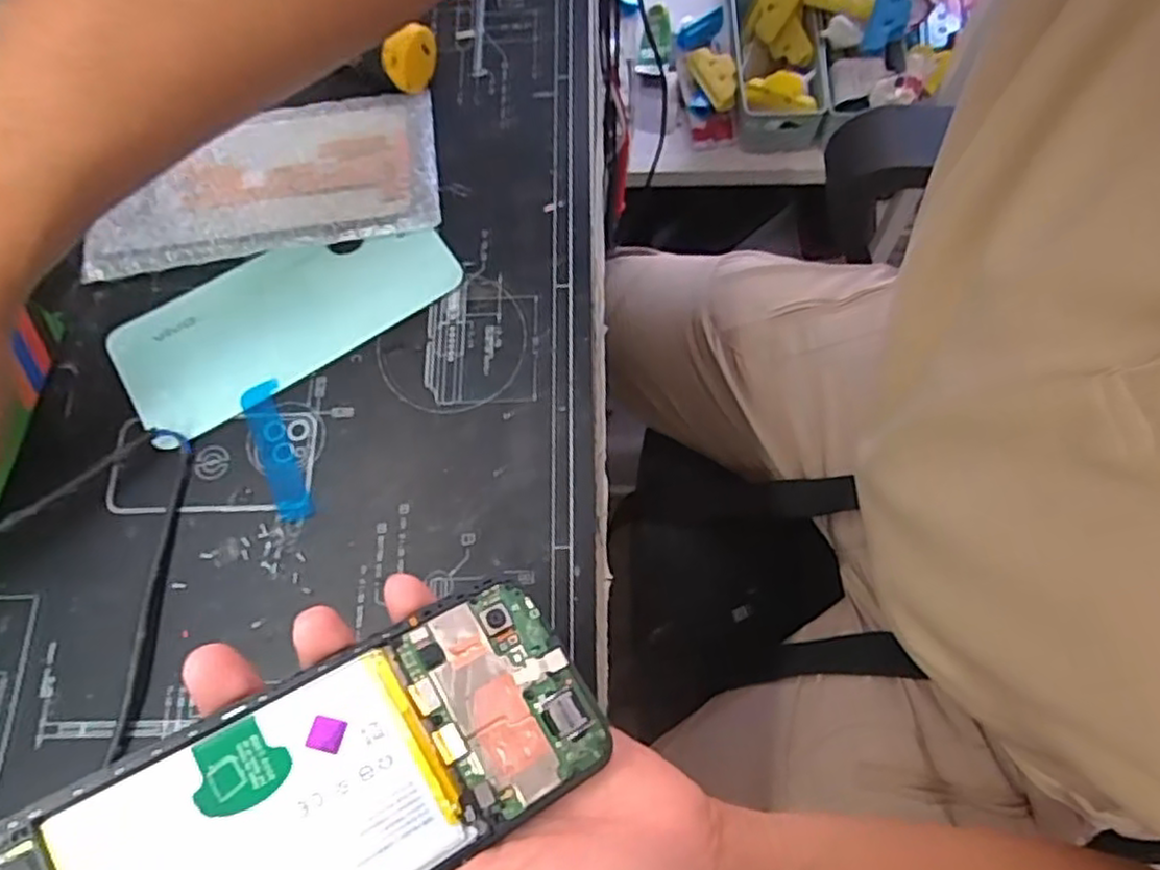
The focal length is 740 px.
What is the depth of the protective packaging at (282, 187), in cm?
37.5
